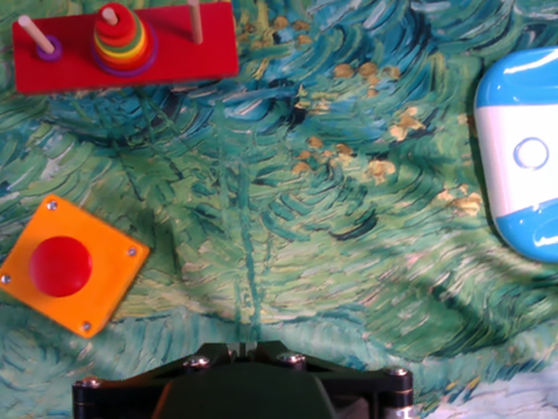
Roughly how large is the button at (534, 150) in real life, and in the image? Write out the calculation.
Actual span ~ 2.7 cm
Edge pixels: (519, 166), (543, 142)
Span in pixels = sqrt((543 - 519)**2 + (166 - 142)**2) = 34 px
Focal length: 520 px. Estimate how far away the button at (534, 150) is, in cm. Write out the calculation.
Distance from the camera = focal length * actual span / span in pixels = 520 * 2.7 / 34 = 41.3 cm
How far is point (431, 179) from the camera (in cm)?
44.1
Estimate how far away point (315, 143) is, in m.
0.436
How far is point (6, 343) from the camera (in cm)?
42.0
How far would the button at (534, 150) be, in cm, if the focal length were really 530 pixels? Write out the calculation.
Distance from the camera = focal length * actual span / span in pixels = 530 * 2.7 / 34 = 42.1 cm
